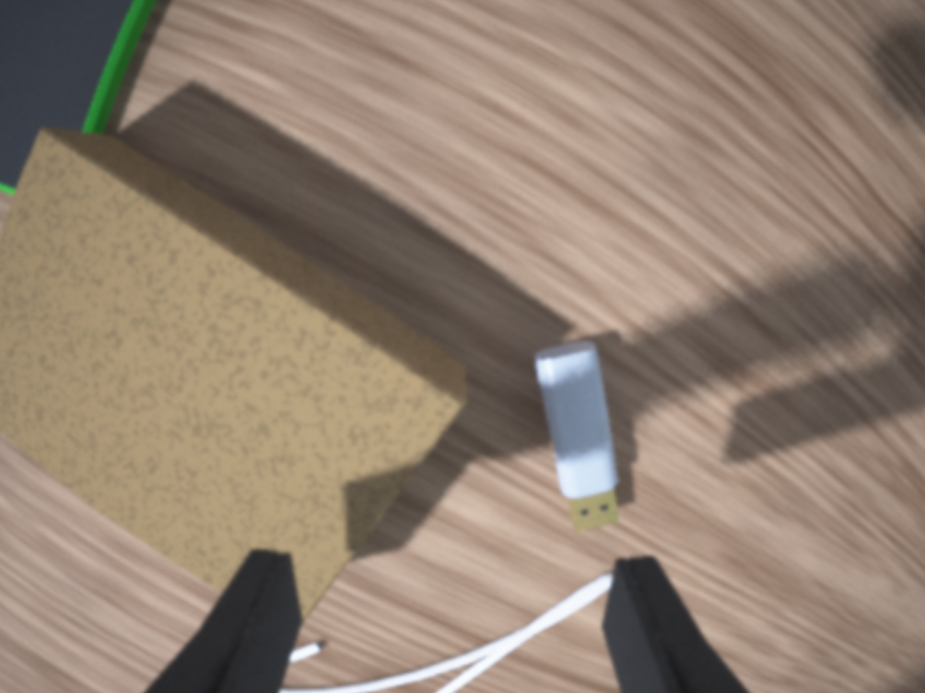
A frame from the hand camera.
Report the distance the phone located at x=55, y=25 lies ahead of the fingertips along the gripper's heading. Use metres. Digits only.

0.043

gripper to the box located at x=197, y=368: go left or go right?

left

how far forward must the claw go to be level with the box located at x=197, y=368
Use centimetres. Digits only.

1.9

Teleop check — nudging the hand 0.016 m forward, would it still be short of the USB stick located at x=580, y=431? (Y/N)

Y.

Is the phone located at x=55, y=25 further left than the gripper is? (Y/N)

Y.

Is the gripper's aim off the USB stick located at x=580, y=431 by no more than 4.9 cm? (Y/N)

Y.

